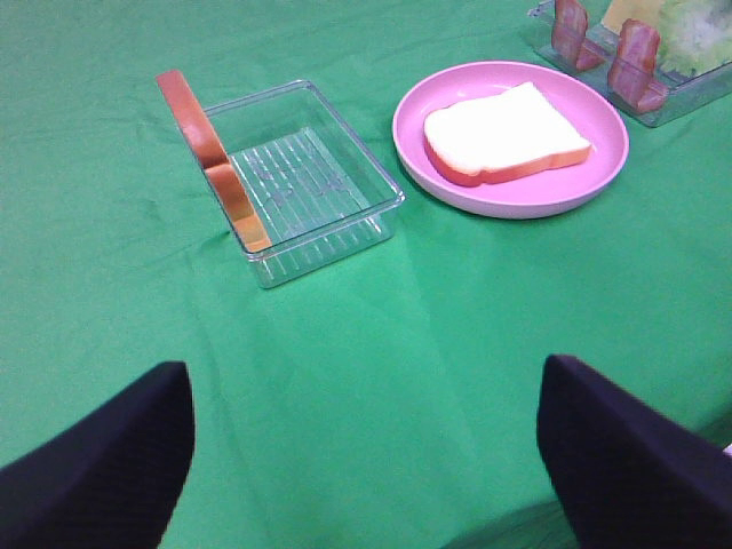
Looking at this photo, what's the depth of point (x=729, y=331)? Answer: approx. 0.409 meters
Give the depth of point (x=512, y=464) relative to the camera. Answer: approx. 0.351 meters
Roughly how much farther back than point (x=271, y=412) is point (x=44, y=310)? Answer: approx. 0.060 meters
